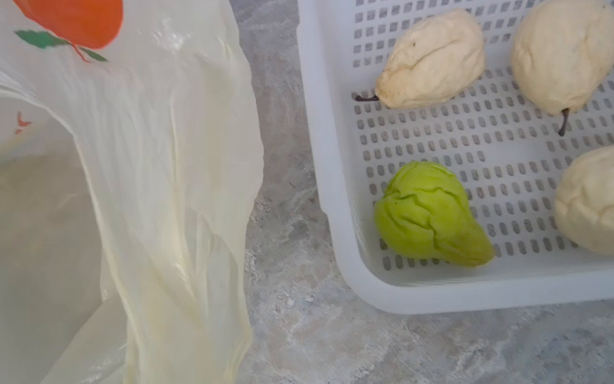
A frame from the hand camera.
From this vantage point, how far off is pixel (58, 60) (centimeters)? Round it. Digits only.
16

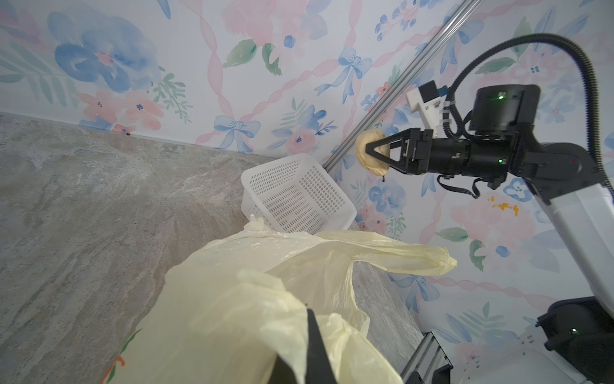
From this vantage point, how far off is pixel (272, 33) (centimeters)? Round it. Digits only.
50

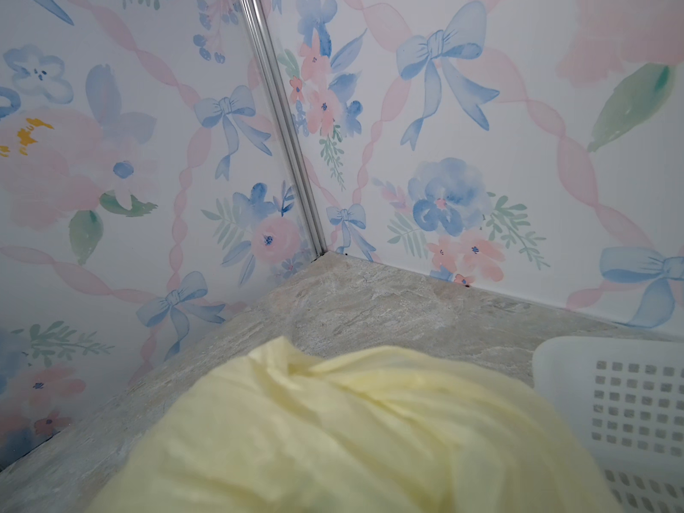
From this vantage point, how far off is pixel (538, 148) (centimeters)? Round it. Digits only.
40

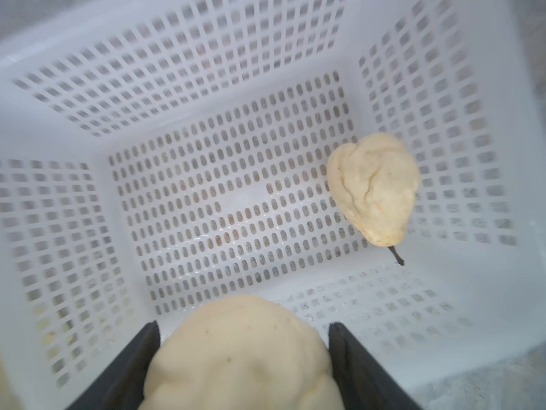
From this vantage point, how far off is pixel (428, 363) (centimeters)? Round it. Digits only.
15

